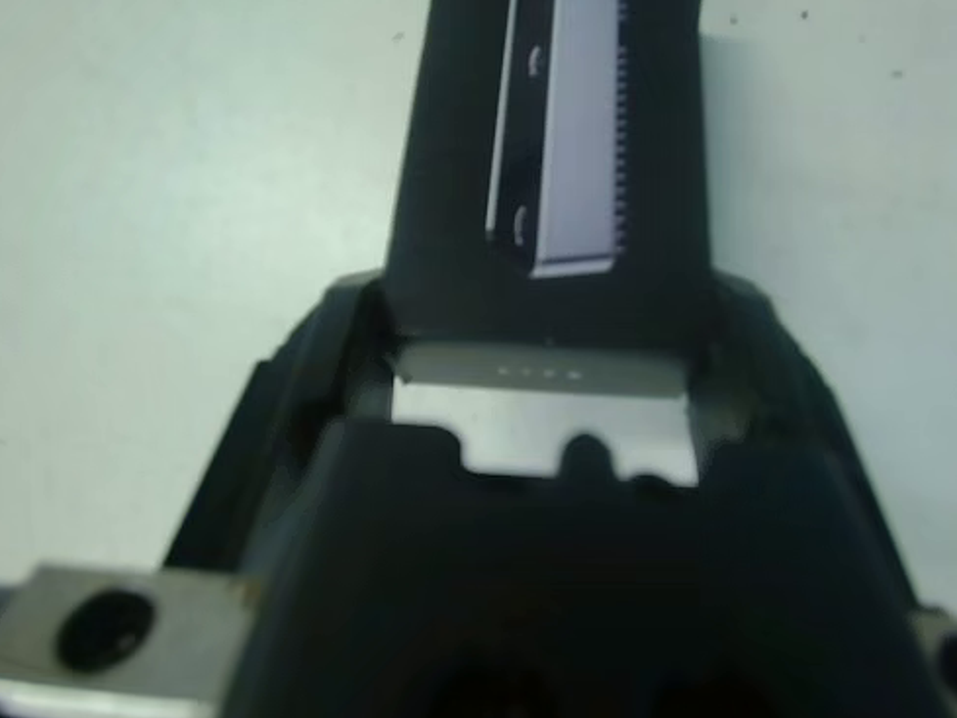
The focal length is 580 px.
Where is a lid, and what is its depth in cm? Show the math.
Pixel: (556, 149)
Edge pixels: (413, 103), (702, 122)
Apparent size = sqrt((702 - 413)**2 + (122 - 103)**2) = 290 px
Real size ~ 5.2 cm
Distance from the camera = focal length * real size / apparent size = 580 * 5.2 / 290 = 10.4 cm
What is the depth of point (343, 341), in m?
0.08
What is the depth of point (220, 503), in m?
0.06
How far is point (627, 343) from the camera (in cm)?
9.1
